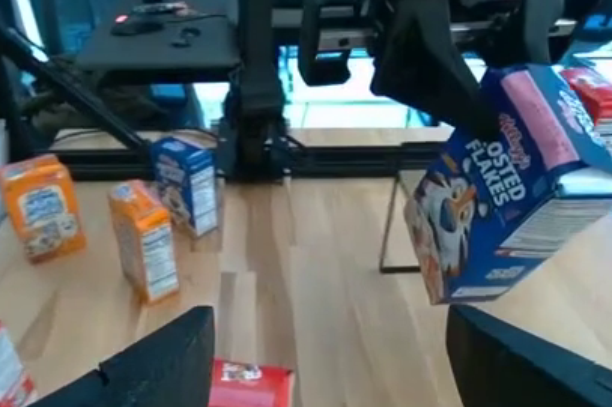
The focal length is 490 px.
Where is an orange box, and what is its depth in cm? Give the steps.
Pixel: (35, 182)
Opposite edges: (27, 160), (58, 256)
Size in the image = sqrt((58 - 27)^2 + (256 - 160)^2) = 101 px
True size: about 12.9 cm
Distance from the camera = focal length * true size / size in the image = 490 * 12.9 / 101 = 62.6 cm
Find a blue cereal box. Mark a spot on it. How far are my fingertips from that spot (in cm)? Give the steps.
Where the fingertips would meet: at (338, 323), depth: about 10.9 cm
Blue cereal box: at (510, 192), depth: about 22.6 cm
Ahead = object depth - fingertip depth = 22.6 - 10.9 = 11.7 cm
Right of the fingertips: about 9.2 cm
Down from the fingertips: about -4.1 cm
Distance = sqrt(ahead^2 + right^2 + down^2) = sqrt(11.7^2 + 9.2^2 + (-4.1)^2) = 15.4 cm
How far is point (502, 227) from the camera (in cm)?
23.1
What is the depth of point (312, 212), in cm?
72.9
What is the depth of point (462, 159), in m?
0.26
